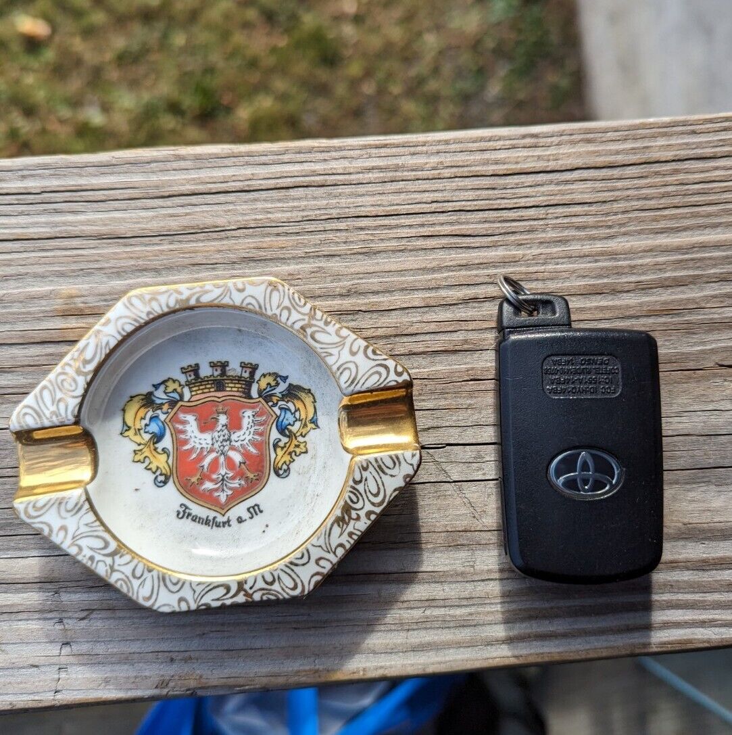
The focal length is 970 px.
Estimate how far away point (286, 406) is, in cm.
25.6
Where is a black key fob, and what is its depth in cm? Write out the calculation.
Pixel: (578, 444)
Opposite edges: (555, 296), (597, 581)
Apparent size = √((597 - 555)² + (581 - 296)²) = 288 px
Actual size ≈ 7.4 cm
Distance from the camera = focal length × actual size / apparent size = 970 × 7.4 / 288 = 24.9 cm
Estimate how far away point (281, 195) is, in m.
0.27
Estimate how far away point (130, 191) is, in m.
0.27
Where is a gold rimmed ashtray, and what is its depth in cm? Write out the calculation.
Pixel: (216, 445)
Opposite edges: (22, 472), (413, 413)
Apparent size = √((413 - 22)² + (472 - 413)²) = 395 px
Actual size ≈ 10.2 cm
Distance from the camera = focal length × actual size / apparent size = 970 × 10.2 / 395 = 25.0 cm
